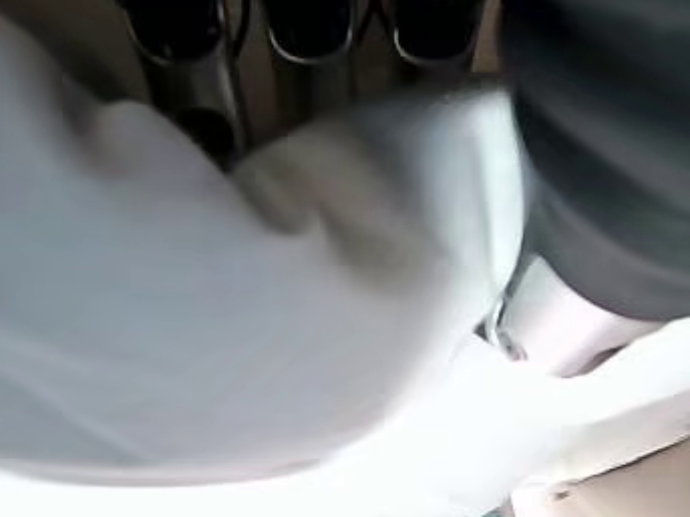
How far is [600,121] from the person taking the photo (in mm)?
76

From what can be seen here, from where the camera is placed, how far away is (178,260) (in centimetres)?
9.3

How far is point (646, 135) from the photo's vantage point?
0.074 m

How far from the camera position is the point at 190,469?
107 mm

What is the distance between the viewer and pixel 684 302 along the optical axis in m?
0.096

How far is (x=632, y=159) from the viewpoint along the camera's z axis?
0.078 metres

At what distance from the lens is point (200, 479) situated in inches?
4.33

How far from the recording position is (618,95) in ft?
0.237

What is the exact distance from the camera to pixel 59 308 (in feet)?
0.308
